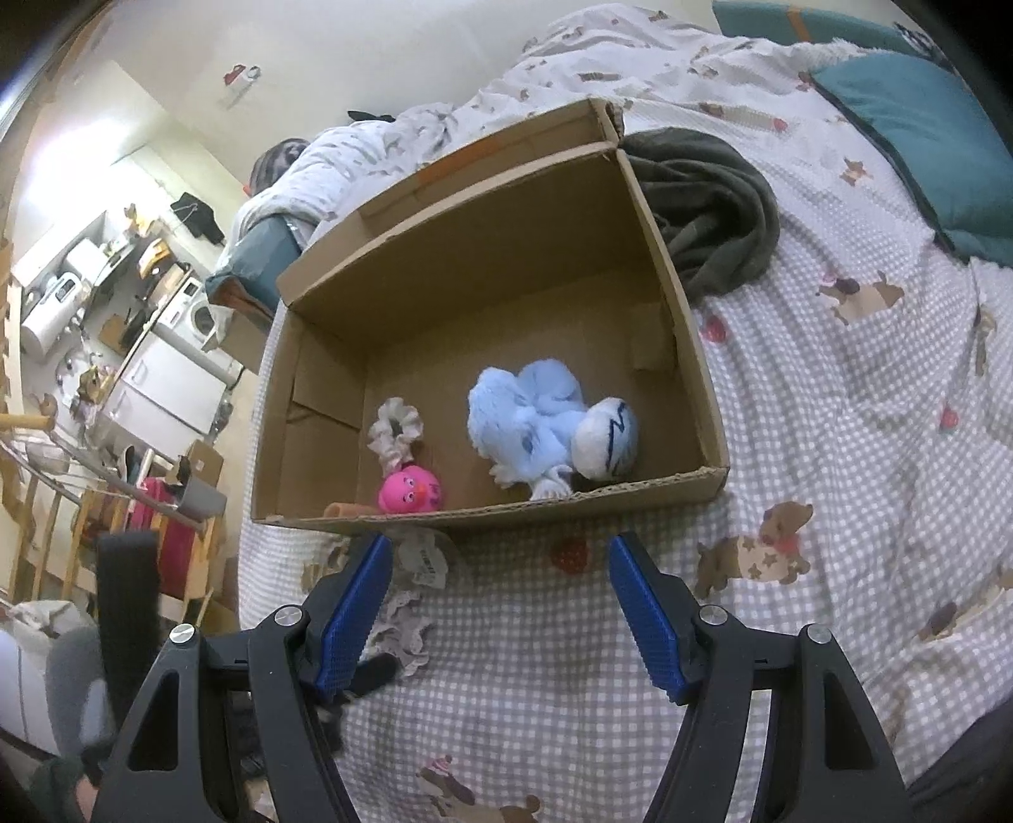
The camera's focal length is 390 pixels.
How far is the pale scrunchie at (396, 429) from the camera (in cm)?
30.1
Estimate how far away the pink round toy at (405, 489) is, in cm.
27.0
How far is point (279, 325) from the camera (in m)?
0.480
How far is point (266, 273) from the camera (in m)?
0.522
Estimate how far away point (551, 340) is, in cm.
27.1
